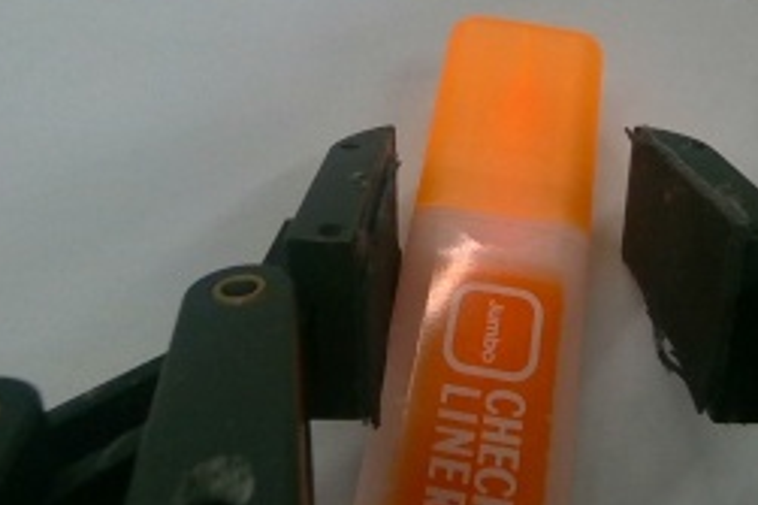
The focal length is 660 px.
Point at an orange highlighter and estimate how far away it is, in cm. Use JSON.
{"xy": [466, 464], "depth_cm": 7.7}
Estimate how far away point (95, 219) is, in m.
0.112
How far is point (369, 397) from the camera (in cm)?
7.3
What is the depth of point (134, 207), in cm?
11.3
